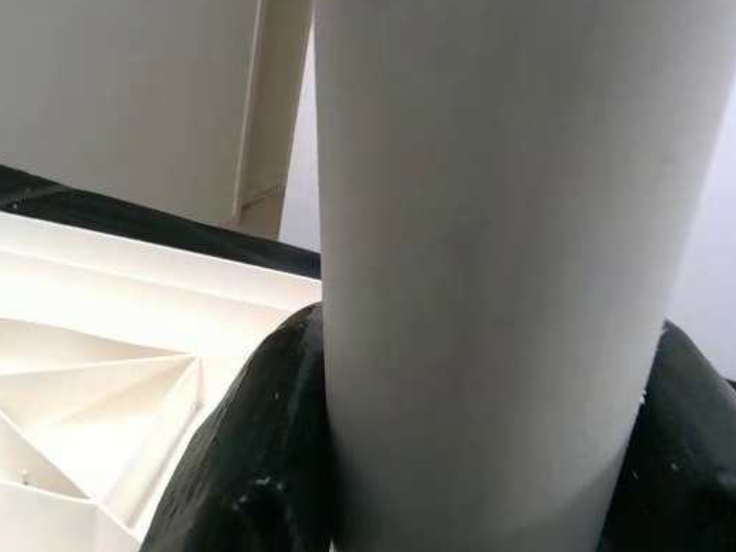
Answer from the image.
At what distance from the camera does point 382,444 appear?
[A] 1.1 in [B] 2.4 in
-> B
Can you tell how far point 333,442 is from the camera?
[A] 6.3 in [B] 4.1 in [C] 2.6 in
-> C
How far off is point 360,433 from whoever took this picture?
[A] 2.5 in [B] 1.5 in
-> A
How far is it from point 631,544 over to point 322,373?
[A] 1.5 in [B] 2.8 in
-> A
